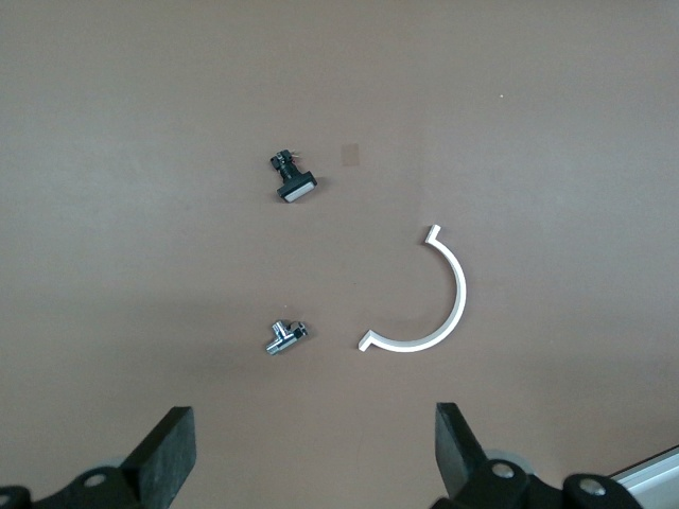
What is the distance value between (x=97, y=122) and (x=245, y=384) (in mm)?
416

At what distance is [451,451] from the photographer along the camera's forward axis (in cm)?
12.5

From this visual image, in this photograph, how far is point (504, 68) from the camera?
1.753 ft

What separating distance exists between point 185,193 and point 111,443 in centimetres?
37.7

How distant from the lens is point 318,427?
576 millimetres

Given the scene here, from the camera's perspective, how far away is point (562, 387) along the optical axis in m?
0.559

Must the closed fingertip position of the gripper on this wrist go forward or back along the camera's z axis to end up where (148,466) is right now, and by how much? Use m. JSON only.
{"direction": "back", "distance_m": 0.049}

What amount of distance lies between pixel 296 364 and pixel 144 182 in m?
0.326

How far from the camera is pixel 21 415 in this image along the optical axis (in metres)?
0.591

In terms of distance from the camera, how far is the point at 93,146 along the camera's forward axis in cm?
56.3

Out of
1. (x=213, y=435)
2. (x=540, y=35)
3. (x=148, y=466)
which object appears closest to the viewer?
(x=148, y=466)

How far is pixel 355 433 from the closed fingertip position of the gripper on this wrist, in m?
0.450

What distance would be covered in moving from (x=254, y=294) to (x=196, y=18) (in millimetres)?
378

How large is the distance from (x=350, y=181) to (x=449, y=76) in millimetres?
188

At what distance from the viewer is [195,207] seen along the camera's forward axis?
0.563 metres

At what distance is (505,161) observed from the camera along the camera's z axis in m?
0.542

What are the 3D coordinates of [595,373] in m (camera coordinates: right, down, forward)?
(0.345, 0.156, 0.556)

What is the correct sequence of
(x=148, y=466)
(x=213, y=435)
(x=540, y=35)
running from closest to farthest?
1. (x=148, y=466)
2. (x=540, y=35)
3. (x=213, y=435)

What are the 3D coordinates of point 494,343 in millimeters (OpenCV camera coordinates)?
(207, 114, 559)

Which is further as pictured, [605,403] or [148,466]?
[605,403]

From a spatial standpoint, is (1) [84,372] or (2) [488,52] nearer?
(2) [488,52]

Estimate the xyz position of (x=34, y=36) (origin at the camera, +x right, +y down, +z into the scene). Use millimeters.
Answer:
(-419, -303, 556)

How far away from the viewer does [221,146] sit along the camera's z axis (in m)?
0.555

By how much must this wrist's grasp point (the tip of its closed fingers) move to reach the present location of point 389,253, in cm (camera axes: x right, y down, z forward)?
(7.4, -6.9, 39.2)

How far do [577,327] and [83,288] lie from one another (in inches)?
27.05

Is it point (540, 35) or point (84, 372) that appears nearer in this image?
point (540, 35)

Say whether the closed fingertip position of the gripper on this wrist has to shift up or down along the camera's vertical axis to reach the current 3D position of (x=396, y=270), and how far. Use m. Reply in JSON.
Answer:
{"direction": "up", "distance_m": 0.046}
